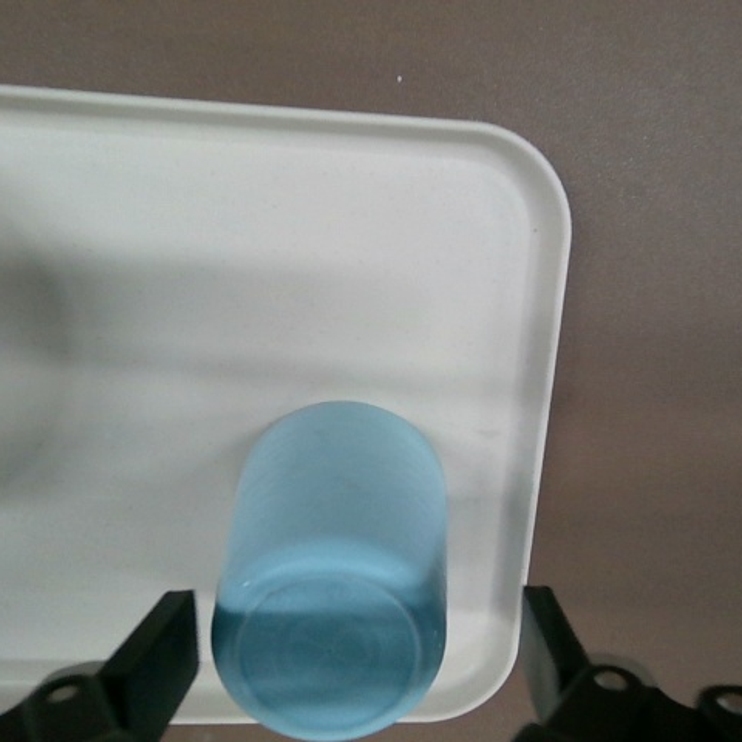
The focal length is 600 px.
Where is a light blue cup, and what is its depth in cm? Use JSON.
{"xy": [330, 606], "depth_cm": 13.4}
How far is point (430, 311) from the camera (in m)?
0.204
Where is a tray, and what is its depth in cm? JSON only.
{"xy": [163, 274], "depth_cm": 19.5}
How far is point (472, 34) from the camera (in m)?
0.185
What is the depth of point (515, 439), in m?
0.217
